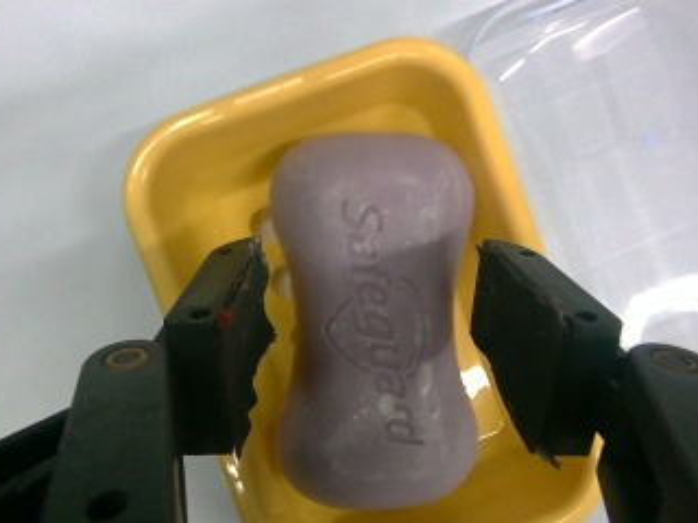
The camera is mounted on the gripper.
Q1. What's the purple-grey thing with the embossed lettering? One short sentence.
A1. It's a bar of Safeguard soap.

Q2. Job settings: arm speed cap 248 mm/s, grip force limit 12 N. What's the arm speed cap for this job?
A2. 248 mm/s

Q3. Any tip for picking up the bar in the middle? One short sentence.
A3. Grip it gently at the narrow waist so it doesn't slip or get dented.

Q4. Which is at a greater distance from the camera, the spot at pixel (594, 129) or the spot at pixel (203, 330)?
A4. The spot at pixel (594, 129)

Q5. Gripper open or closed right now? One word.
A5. Open

